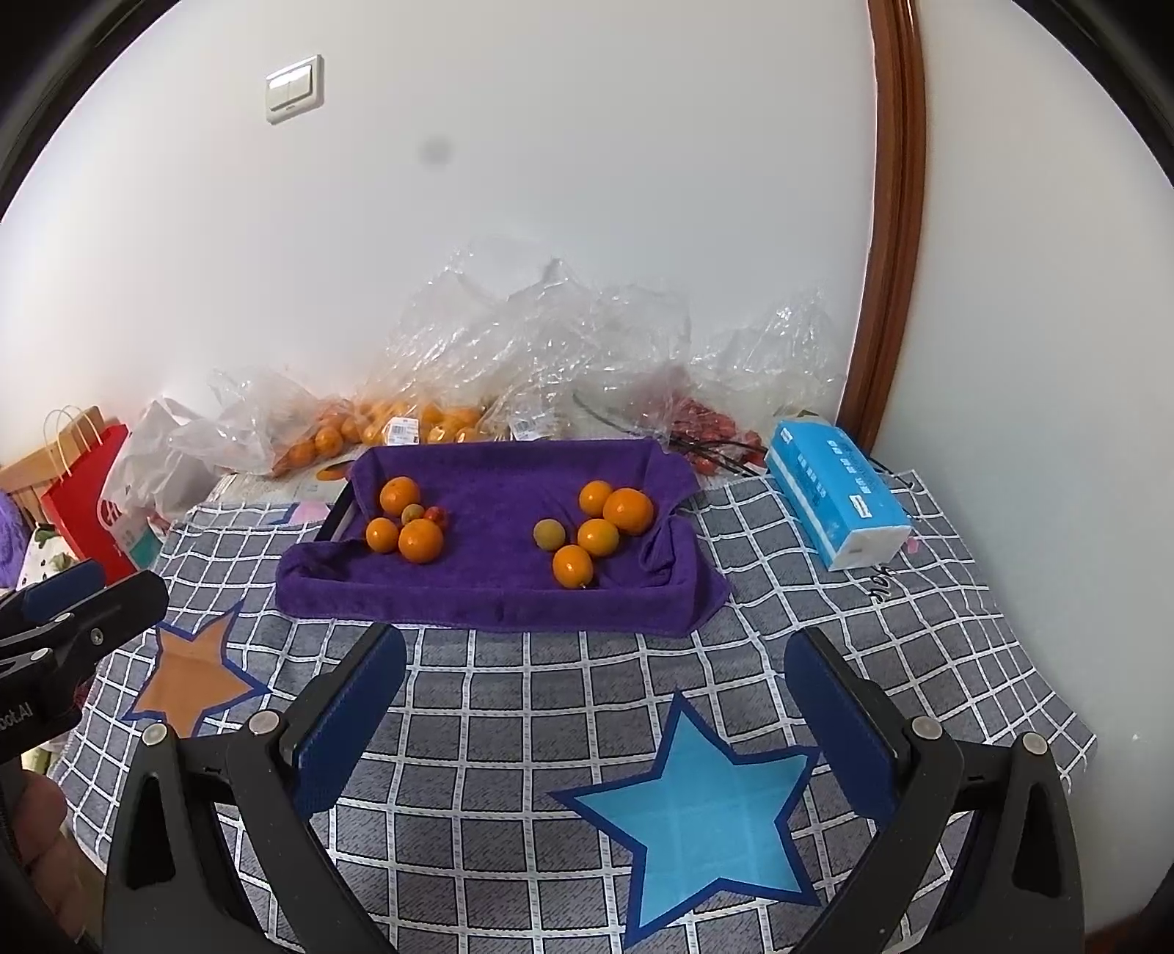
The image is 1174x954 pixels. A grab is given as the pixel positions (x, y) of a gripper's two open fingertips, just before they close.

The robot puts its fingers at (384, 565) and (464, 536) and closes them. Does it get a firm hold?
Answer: Yes

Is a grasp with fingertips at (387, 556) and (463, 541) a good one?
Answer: Yes

